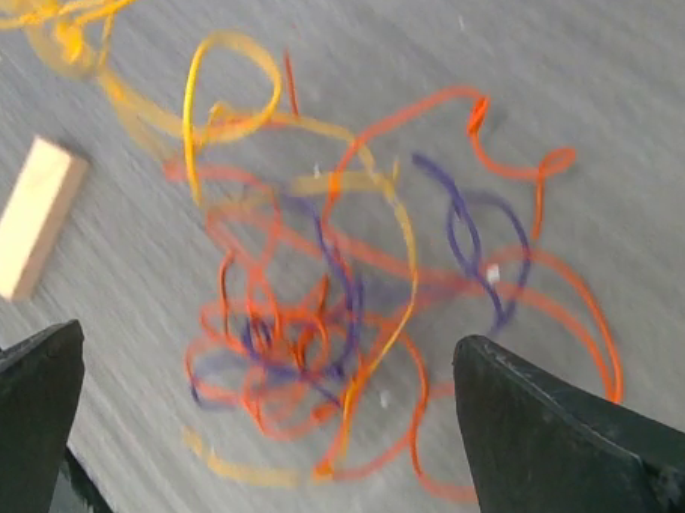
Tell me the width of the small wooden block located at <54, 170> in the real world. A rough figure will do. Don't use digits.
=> three centimetres
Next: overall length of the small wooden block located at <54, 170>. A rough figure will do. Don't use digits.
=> eight centimetres
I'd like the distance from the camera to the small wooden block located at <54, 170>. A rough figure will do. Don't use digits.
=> thirty centimetres
